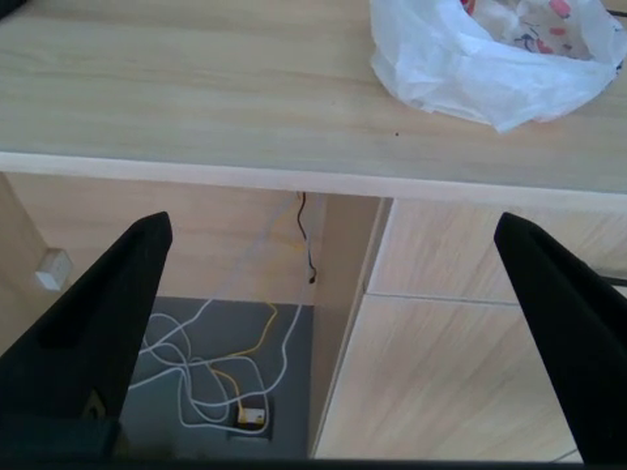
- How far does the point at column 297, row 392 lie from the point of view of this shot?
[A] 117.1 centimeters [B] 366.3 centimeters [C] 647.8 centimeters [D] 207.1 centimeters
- A
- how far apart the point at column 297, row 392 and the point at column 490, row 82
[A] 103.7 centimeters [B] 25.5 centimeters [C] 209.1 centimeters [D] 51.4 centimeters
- A
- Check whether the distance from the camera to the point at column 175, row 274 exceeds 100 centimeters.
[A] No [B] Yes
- B
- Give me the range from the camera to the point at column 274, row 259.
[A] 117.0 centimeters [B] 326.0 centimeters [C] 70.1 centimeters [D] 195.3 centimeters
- A
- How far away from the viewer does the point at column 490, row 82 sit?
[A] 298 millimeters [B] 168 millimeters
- A
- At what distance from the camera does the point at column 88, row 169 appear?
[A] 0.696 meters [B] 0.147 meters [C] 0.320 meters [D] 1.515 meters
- C
